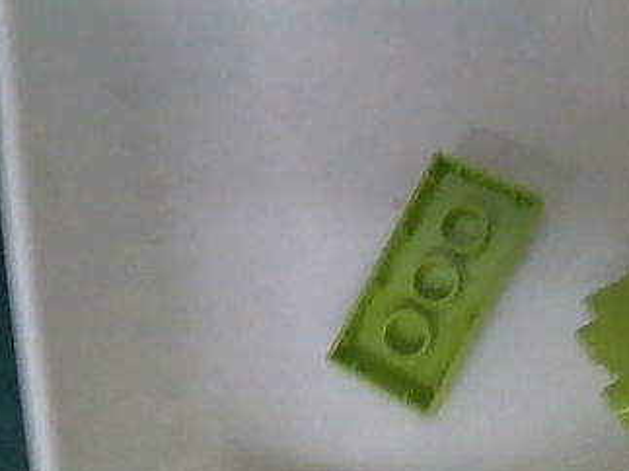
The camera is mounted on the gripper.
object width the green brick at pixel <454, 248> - 1.2 in.
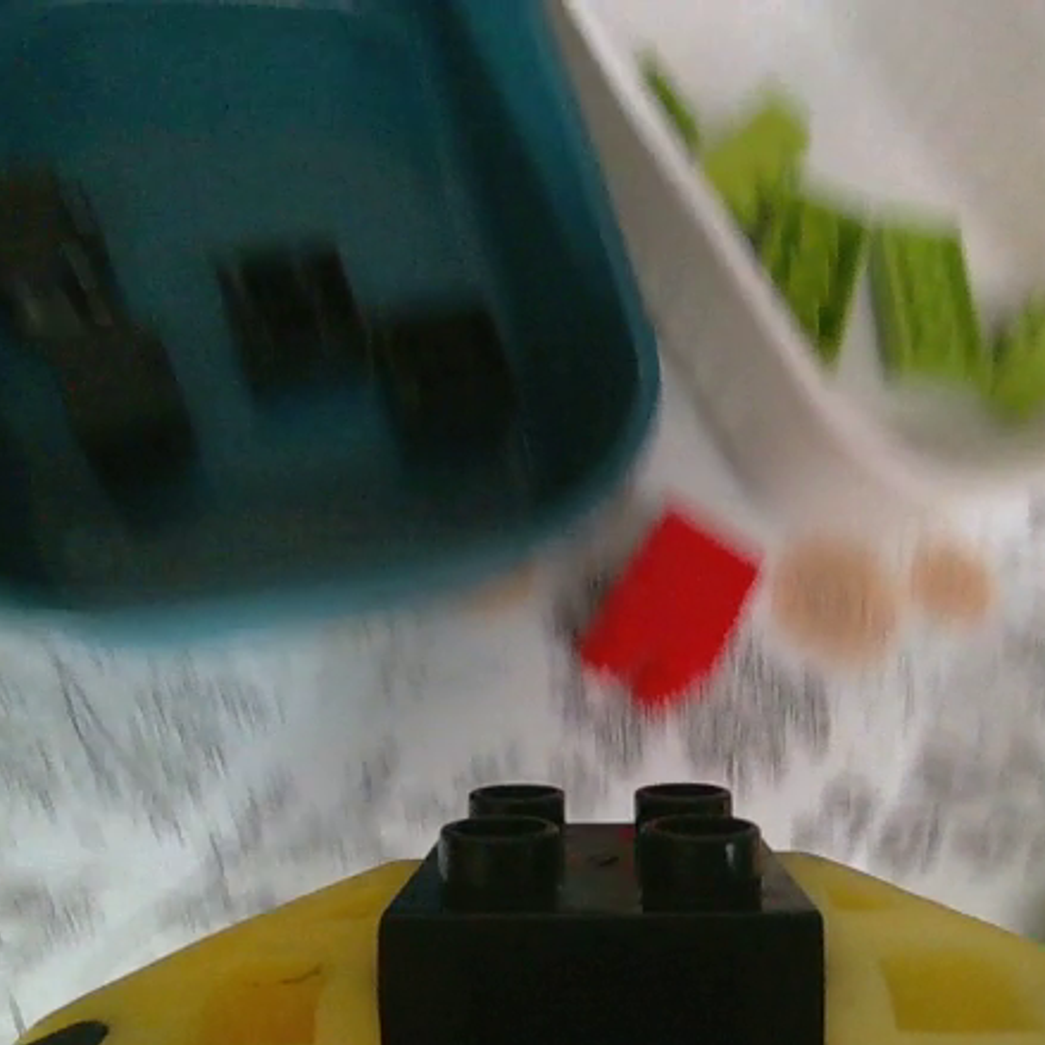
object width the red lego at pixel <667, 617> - 1.2 in.
